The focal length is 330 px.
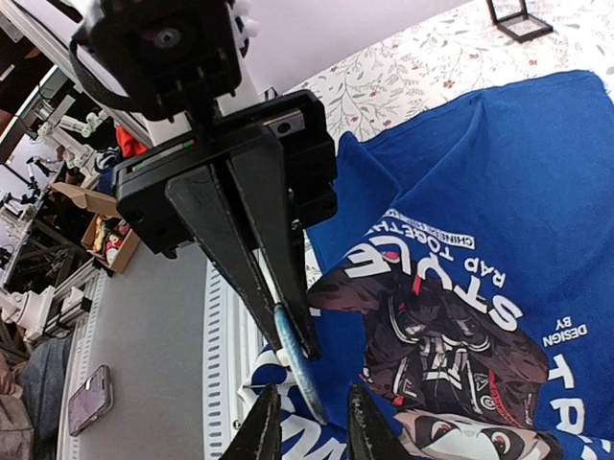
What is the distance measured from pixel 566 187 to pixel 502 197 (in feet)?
0.212

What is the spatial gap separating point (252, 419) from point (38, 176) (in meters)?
3.907

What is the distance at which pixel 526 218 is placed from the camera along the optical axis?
23.9cm

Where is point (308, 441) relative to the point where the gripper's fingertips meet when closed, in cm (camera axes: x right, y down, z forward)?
(-0.2, 2.3, 0.5)

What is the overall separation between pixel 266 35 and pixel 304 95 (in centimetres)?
54.2

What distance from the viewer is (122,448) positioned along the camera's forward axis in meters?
0.329

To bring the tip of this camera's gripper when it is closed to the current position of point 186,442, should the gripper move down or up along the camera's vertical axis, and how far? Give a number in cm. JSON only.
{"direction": "down", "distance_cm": 18.4}

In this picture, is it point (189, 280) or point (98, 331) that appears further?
point (98, 331)

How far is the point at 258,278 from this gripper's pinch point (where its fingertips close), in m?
0.042

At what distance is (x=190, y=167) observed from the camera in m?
0.118

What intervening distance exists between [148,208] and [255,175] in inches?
1.90

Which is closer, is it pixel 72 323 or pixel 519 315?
pixel 519 315

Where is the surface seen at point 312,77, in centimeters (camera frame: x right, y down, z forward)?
(0.7, -31.8, 63.8)

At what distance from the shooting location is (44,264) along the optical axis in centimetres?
259.1

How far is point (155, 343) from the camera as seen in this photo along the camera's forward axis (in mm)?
406

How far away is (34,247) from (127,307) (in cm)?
312.5

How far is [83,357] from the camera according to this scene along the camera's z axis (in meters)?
0.501

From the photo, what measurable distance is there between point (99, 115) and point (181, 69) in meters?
1.210

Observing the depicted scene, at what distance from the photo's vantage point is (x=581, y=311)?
0.177m

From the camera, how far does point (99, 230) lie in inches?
24.98

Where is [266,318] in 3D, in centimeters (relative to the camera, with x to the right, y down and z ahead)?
(-1.4, 2.9, 10.2)

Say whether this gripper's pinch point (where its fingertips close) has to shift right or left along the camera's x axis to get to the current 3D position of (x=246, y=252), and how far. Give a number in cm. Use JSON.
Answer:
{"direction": "left", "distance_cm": 2.2}

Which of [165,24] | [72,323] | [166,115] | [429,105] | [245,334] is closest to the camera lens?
[165,24]

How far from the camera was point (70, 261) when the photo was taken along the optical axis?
2733 millimetres

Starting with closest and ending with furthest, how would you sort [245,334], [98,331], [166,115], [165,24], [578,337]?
1. [165,24]
2. [166,115]
3. [578,337]
4. [245,334]
5. [98,331]

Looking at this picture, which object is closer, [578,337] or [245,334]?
[578,337]

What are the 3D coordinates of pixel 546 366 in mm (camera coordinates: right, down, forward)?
(165, 96, 172)
